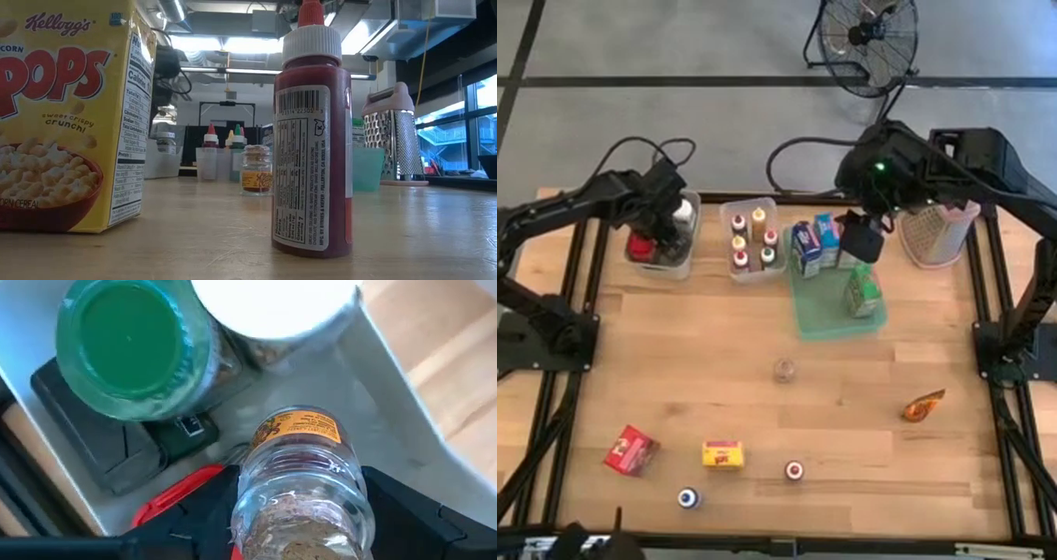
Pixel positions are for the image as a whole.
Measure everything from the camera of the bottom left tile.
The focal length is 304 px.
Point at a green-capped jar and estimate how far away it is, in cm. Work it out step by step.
Location: (126, 334)
Edges: (55, 338), (217, 338)
Apparent span = 217 - 55 = 162 px
Physical span ~ 4.6 cm
Depth = focal length * physical span / apparent span = 304 * 4.6 / 162 = 8.6 cm
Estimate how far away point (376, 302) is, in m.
0.175
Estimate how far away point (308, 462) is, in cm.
8.4
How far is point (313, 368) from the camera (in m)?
0.181
